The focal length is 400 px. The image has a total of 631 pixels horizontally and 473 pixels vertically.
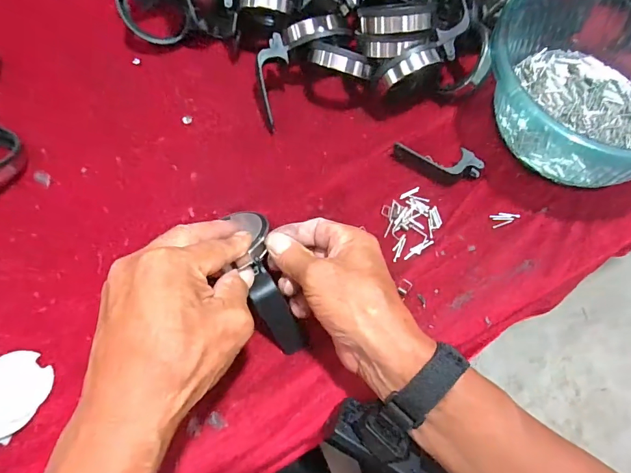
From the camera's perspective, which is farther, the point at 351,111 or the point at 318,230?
the point at 351,111

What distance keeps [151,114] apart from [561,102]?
439 mm

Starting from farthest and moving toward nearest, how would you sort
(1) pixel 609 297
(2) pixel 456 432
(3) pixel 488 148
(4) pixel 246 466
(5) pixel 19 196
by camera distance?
(1) pixel 609 297 → (5) pixel 19 196 → (3) pixel 488 148 → (4) pixel 246 466 → (2) pixel 456 432

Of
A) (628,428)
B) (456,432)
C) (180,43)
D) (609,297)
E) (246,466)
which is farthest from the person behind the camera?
(609,297)

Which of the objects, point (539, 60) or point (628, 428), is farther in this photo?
point (628, 428)

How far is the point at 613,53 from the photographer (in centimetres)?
42.5

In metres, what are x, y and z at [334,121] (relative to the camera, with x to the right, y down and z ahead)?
(0.023, -0.123, 0.439)

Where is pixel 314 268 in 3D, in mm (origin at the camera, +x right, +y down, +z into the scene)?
(0, 23, 275)

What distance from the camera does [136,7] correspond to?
0.508 m

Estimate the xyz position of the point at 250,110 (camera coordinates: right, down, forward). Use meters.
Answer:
(-0.067, -0.134, 0.451)

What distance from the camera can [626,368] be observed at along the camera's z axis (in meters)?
0.989

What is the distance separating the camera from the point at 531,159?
0.379 meters

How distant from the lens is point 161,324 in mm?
237

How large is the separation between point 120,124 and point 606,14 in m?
0.545

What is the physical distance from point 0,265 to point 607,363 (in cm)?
129.7

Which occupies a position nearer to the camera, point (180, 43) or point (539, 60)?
point (539, 60)

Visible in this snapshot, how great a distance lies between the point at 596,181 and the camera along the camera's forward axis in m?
0.357

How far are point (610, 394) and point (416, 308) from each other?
986 mm

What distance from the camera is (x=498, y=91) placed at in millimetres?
406

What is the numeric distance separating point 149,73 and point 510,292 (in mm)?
454

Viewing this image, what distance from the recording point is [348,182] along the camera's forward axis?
1.323ft

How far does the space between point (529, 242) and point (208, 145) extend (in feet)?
1.111

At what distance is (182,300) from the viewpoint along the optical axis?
24.6 cm
